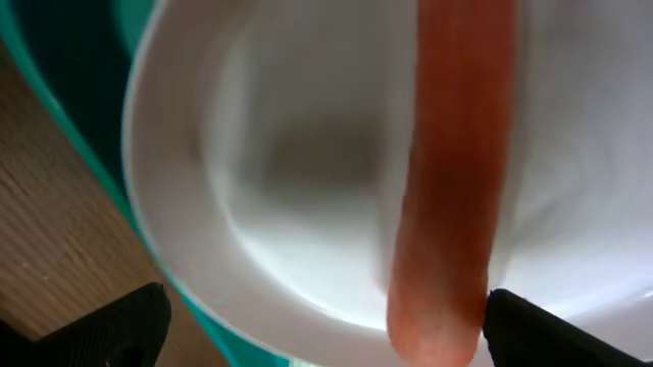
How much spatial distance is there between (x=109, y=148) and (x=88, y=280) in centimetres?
10.9

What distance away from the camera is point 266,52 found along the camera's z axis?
0.079 meters

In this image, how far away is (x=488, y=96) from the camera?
78mm

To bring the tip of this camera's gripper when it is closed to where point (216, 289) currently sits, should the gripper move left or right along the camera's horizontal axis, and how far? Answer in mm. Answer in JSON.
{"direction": "left", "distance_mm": 40}

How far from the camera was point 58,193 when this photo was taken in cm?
11.9

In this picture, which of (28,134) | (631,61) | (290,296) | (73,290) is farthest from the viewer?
(73,290)

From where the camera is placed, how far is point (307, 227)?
115 mm

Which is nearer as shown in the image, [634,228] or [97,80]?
[97,80]

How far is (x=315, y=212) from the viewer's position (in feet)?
0.363

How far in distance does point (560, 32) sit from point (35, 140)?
0.486 ft

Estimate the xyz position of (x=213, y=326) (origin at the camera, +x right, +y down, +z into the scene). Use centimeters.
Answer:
(-4.9, 6.1, 14.1)

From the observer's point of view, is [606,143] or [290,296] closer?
[606,143]

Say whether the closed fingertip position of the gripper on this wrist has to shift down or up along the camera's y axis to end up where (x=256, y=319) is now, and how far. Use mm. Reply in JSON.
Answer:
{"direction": "down", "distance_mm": 21}

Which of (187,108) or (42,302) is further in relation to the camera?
(42,302)

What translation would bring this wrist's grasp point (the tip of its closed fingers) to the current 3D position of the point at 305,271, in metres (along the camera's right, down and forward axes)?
(-0.008, 0.001, 0.036)

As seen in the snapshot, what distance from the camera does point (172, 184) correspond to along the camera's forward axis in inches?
3.80

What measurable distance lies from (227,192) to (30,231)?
0.096m

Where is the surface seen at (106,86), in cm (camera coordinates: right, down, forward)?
(-5.3, -2.4, 7.9)

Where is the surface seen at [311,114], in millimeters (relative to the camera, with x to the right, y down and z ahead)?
(-4, -19, 89)

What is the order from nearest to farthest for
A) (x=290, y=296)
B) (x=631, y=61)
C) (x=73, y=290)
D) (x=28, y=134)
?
(x=631, y=61) → (x=28, y=134) → (x=290, y=296) → (x=73, y=290)

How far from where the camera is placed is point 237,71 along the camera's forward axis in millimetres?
82

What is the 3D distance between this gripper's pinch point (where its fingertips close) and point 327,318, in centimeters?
6.1

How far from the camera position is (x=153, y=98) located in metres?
0.082

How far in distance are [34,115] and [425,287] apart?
0.127 metres

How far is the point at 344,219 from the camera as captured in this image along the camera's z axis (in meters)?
0.112

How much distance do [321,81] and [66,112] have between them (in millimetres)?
59

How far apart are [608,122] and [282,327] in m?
0.132
